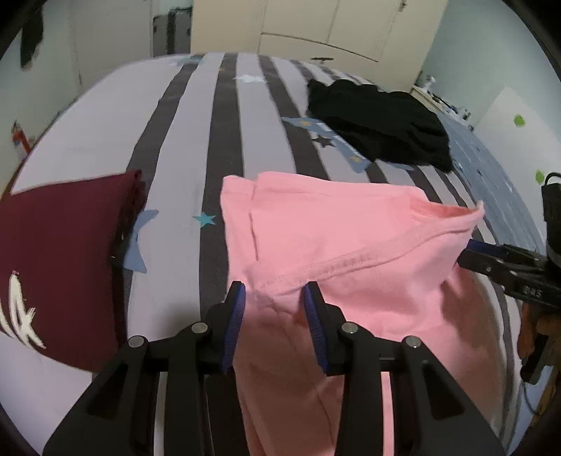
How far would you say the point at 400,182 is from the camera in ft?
0.893

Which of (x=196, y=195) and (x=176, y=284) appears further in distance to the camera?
(x=196, y=195)

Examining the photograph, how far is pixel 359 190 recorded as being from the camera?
0.226m

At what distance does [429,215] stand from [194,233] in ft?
0.883

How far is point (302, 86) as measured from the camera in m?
0.388

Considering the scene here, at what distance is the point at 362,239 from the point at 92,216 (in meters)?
0.230

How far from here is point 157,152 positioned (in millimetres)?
217

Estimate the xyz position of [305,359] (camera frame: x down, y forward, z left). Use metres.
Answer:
(0.083, 0.119, -0.019)

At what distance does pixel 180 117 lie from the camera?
0.262 m

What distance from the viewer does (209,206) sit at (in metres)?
0.189

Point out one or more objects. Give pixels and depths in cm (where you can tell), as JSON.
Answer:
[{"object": "pink garment", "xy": [333, 245], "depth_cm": 16.7}, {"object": "folded maroon garment", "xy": [59, 253]}, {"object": "striped bed", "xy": [182, 122], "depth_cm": 25.4}]

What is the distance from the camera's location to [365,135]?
27.9 centimetres

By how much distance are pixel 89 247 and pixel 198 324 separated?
116 mm

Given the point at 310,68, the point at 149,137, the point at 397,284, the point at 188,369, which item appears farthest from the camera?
the point at 310,68

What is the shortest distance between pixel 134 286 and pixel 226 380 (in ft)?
0.315

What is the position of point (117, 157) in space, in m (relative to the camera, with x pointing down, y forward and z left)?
(-0.090, 0.205, 0.197)

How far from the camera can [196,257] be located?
160mm
